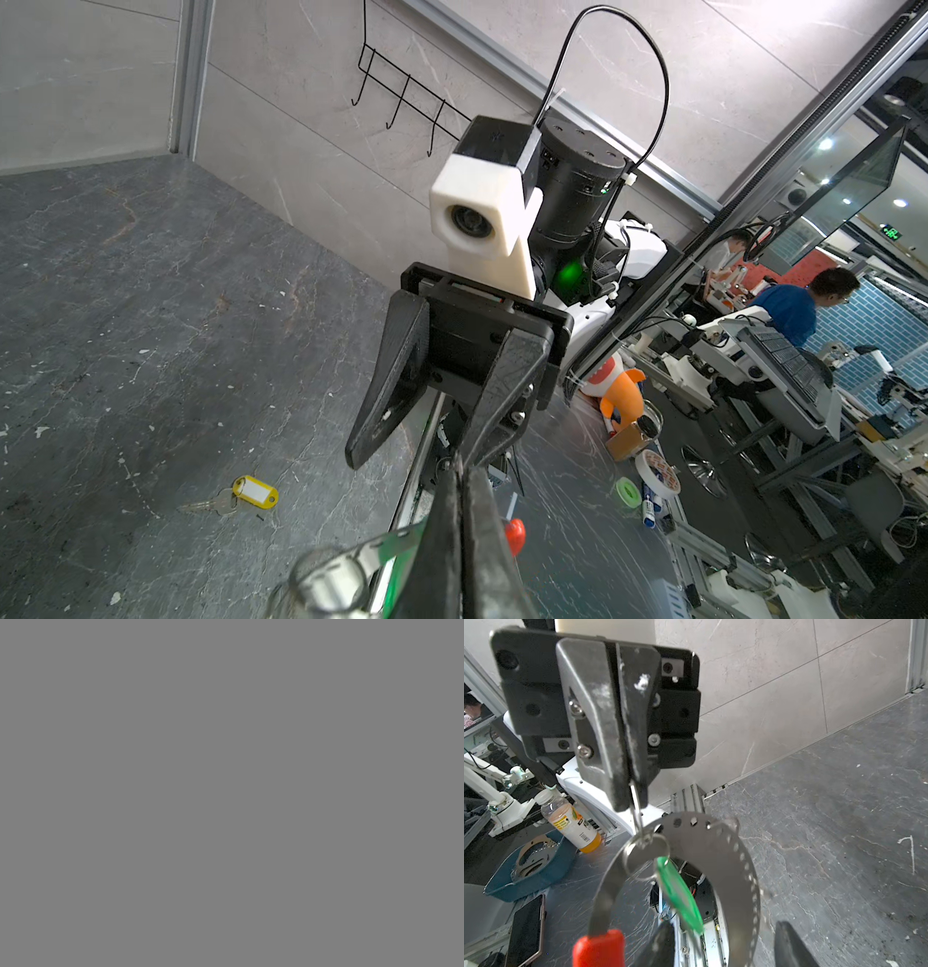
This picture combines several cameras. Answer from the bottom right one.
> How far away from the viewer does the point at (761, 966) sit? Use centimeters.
35.3 centimeters
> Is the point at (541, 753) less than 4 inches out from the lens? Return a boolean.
false
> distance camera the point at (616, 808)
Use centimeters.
9.0 centimeters
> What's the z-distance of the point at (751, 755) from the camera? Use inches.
29.7 inches
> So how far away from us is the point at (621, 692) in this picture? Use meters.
0.107 meters
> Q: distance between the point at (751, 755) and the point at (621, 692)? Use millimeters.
682 millimeters
